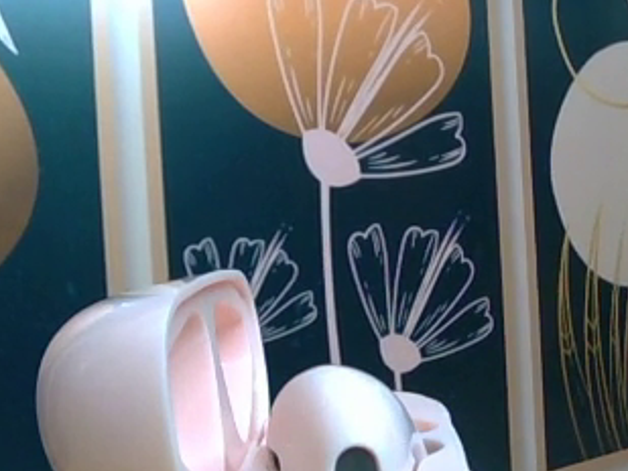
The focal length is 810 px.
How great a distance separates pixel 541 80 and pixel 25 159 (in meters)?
0.466

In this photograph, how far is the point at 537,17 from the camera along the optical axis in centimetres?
74.7

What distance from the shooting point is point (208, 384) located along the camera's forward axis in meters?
0.078

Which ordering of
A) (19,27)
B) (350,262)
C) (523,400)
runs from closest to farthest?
(19,27) < (350,262) < (523,400)

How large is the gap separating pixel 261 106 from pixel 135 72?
9.7cm

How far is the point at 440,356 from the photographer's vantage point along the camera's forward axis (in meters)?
0.685

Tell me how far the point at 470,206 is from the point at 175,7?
30.0 cm

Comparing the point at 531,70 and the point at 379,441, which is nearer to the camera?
the point at 379,441

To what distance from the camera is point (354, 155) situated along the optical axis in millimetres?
649

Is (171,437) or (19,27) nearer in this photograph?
(171,437)

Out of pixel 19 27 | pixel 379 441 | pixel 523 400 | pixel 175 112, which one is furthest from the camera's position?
pixel 523 400

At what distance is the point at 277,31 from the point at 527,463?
444 millimetres

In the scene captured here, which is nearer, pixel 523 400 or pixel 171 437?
pixel 171 437

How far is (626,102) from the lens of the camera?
31.63 inches

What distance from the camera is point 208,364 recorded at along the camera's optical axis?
3.14 inches

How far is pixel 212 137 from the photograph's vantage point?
593 mm

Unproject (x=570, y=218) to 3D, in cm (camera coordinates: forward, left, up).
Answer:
(76.1, -24.6, 1.7)

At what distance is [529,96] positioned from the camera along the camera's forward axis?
2.427ft

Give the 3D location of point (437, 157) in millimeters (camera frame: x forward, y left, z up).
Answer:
(688, -107, 67)

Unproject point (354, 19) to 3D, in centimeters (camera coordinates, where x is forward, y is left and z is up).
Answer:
(65.2, -3.4, 17.5)

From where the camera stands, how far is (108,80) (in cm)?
55.8

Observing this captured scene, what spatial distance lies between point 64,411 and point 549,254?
722 millimetres

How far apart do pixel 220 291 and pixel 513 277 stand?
26.23 inches
